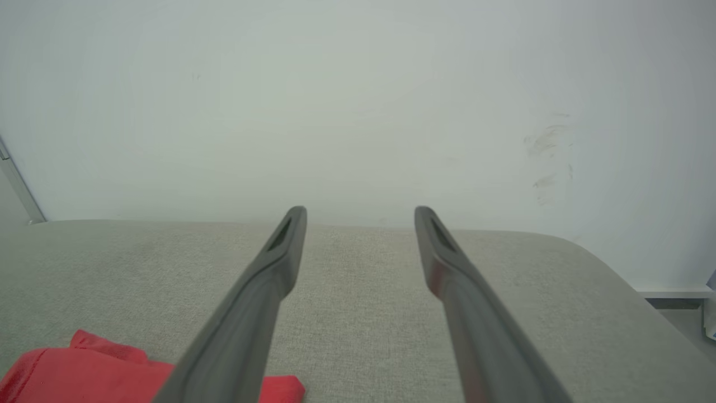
[request] How far apart are the point at <387, 148> and the point at <286, 322> in real space, point to point in inches? Round it. Leave out the unit.
[reply] 17
[request] For this image, is the point at <514, 204> less than 60 inches away from the camera?
[reply] Yes
[request] Tell me how far it is between the point at <94, 143> and the point at <99, 178>. In inches, please. Round it. Leave out the unit.
[reply] 4
[request] Who's closer to the camera, the point at <387, 148> or the point at <485, 258>?
[reply] point at <485, 258>
[request] Estimate depth: the point at <94, 143>. In inches, please. Round it. Leave out the unit.
[reply] 27
[request] what is distance of the point at <286, 322> to the camera
In inches, please. Round it. Leave out the unit.
[reply] 11
[request] Say the depth of the point at <99, 178>. In inches, please. Round it. Leave out the unit.
[reply] 28
[request] Compute the depth of the point at <134, 173> in camera coordinates. In inches, please. Round it. Leave out the unit.
[reply] 28
